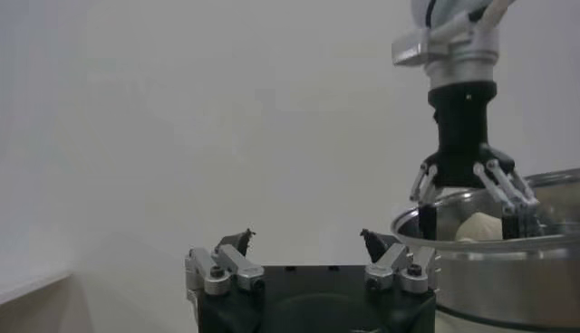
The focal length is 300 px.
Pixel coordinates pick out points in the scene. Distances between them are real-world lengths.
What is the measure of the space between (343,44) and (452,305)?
552 mm

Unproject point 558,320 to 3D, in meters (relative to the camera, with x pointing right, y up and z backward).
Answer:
(0.201, -0.115, -0.223)

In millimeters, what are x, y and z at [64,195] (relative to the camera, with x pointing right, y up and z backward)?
(-508, -63, -661)

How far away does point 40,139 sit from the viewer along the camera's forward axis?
658 mm

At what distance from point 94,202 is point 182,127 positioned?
0.26 metres

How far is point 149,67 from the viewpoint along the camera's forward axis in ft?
2.15

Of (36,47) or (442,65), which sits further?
(36,47)

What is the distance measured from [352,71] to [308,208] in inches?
12.45

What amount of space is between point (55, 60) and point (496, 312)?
880 millimetres

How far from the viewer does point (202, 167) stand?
660 mm

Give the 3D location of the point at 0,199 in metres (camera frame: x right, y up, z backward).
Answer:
(-0.653, -0.071, -0.663)

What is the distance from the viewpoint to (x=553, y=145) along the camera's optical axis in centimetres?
66.3

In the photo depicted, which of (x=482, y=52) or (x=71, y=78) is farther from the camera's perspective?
(x=71, y=78)

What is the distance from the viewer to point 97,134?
2.161 ft

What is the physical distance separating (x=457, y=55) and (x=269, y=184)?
0.44 meters

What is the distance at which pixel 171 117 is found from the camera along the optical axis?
2.155ft

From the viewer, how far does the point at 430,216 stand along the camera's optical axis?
1.131ft

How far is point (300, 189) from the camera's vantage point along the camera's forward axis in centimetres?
66.0

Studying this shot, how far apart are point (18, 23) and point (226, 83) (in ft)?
1.55

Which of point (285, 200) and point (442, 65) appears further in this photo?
point (285, 200)

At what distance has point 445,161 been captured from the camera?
32.1 centimetres
